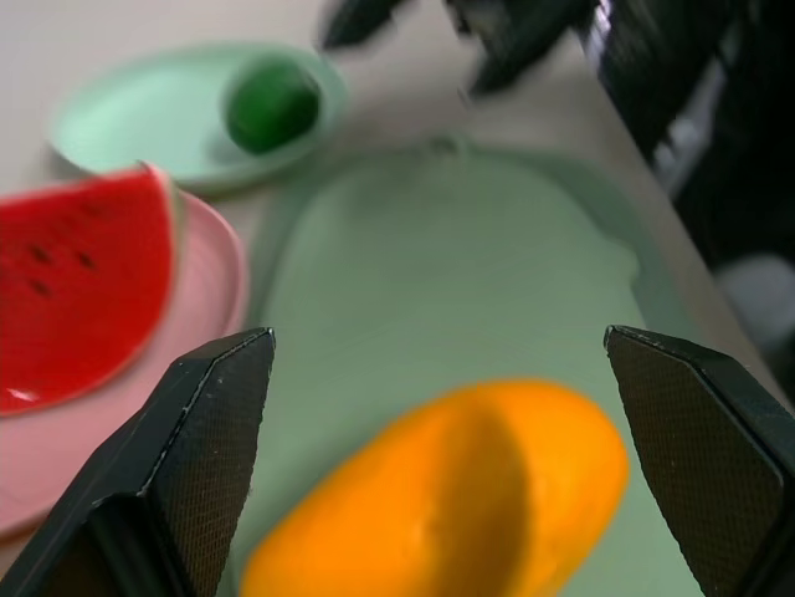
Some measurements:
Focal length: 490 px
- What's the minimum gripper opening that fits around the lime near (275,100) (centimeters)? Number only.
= 6.2
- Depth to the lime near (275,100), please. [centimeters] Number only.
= 29.6
